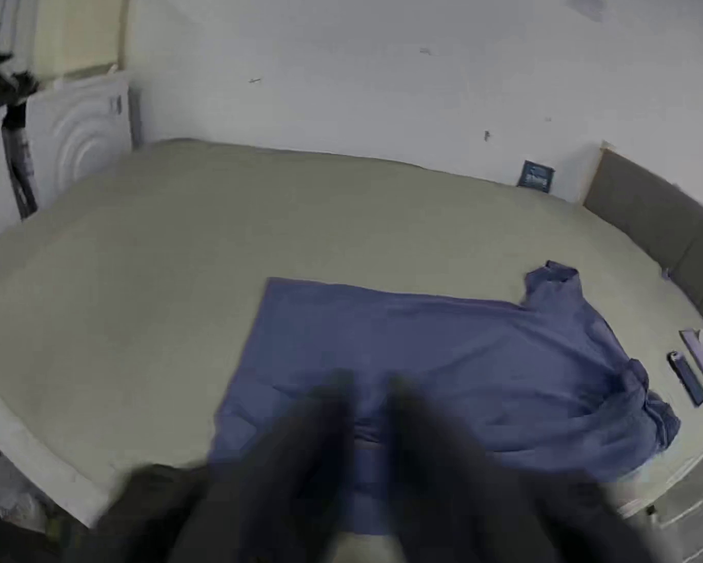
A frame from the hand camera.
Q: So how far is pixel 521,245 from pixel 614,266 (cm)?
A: Approximately 33.5 centimetres.
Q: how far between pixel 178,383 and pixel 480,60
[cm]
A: Approximately 130.2 centimetres.
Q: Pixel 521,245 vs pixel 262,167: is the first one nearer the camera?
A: Yes.
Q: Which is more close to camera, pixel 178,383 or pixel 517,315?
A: Pixel 178,383.
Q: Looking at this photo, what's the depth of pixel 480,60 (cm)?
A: Approximately 82.1 centimetres.
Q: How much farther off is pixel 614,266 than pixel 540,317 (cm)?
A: Approximately 18.2 centimetres.
